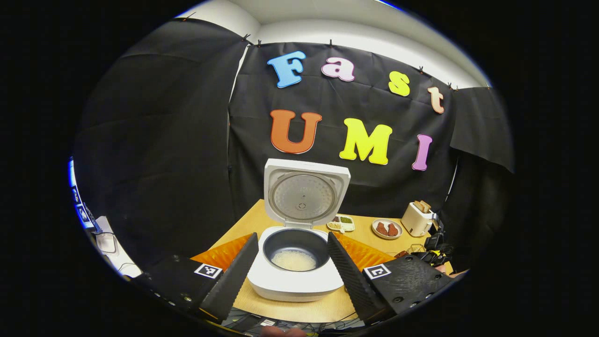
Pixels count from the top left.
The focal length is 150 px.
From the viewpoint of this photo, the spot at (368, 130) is 83 centimetres away.
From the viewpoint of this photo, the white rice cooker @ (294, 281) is 25 centimetres away.
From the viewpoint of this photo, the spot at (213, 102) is 68 centimetres away.
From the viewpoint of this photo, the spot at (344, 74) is 75 centimetres away.
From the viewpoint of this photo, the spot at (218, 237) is 88 centimetres away.
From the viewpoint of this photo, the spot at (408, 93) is 71 centimetres away.
